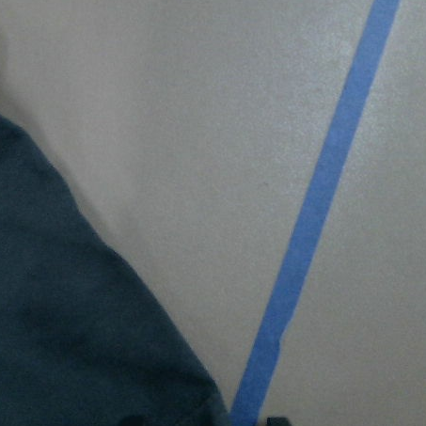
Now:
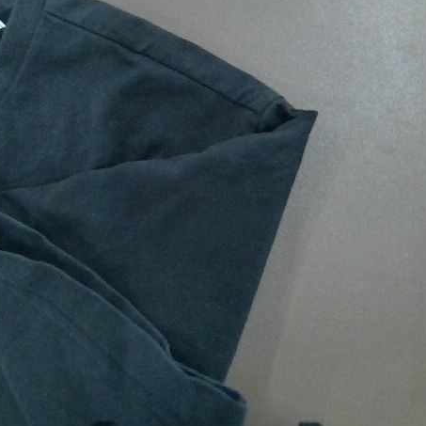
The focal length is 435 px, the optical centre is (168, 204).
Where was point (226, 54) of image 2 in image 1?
out of view
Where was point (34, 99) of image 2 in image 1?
out of view
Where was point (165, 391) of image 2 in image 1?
out of view
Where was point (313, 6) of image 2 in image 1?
out of view
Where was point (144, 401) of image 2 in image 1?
out of view
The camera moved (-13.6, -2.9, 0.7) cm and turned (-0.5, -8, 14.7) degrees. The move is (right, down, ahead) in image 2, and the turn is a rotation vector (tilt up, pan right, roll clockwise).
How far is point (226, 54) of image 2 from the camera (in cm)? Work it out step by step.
Same point in image 1: out of view, so can't triangulate
Depth ≈ 20.6 cm
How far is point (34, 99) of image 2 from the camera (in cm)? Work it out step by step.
Same point in image 1: out of view, so can't triangulate
Depth ≈ 22.2 cm
